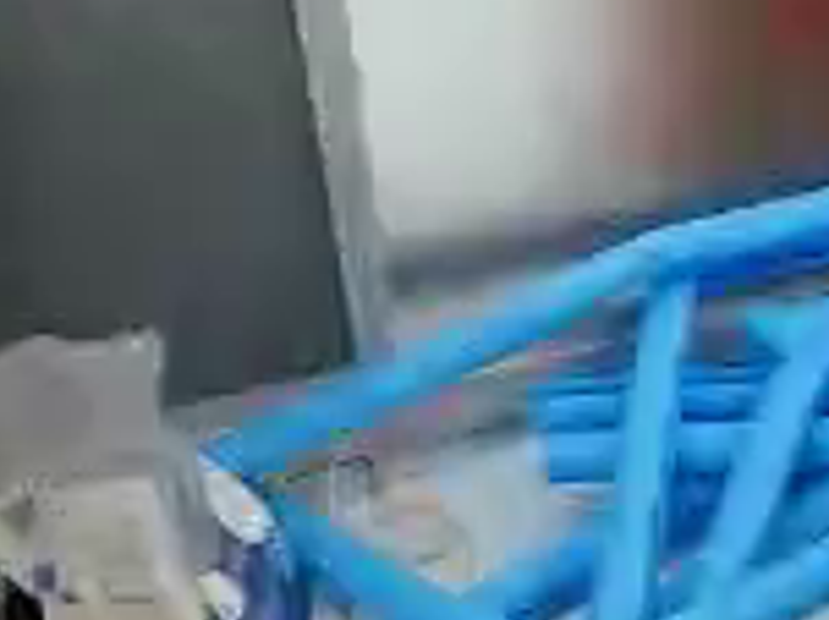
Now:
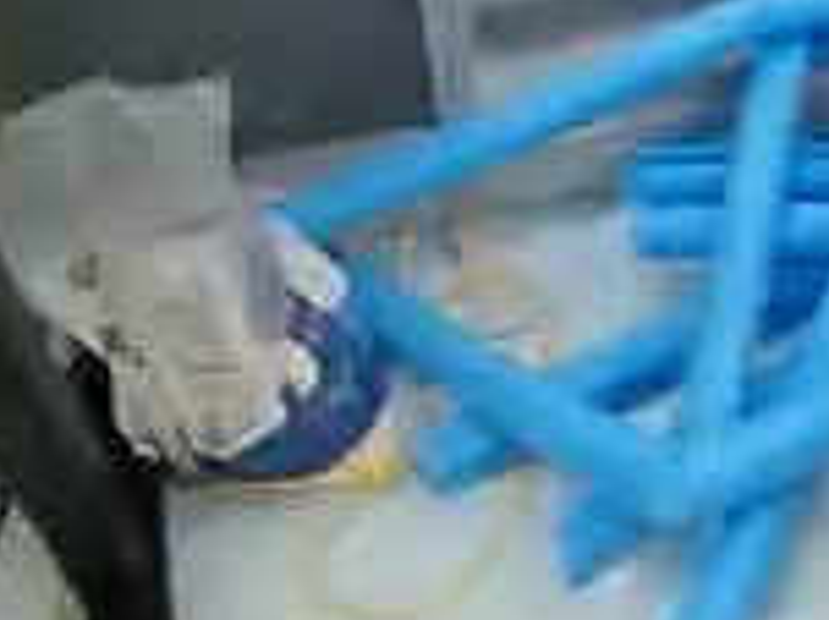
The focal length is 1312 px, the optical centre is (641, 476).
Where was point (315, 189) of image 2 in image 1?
[241, 430]
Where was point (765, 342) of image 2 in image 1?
[668, 554]
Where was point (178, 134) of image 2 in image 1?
[111, 382]
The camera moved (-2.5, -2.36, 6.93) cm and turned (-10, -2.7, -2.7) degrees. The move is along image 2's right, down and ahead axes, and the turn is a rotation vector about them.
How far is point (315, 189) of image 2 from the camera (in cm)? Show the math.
In image 1: (241, 430)
Lens distortion: small
Corrected for the turn = (241, 430) rotated by (10, 2.7, 2.7) degrees = (308, 181)
Shift in y = 181 - 189 = -8 px, too small to triangulate
Estimated depth ≈ 128.0 cm
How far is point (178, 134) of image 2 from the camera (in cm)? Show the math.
In image 1: (111, 382)
Lens distortion: small
Corrected for the turn = (111, 382) rotated by (10, 2.7, 2.7) degrees = (178, 126)
Shift in y = 126 - 134 = -8 px, too small to triangulate
Estimated depth ≈ 99.4 cm
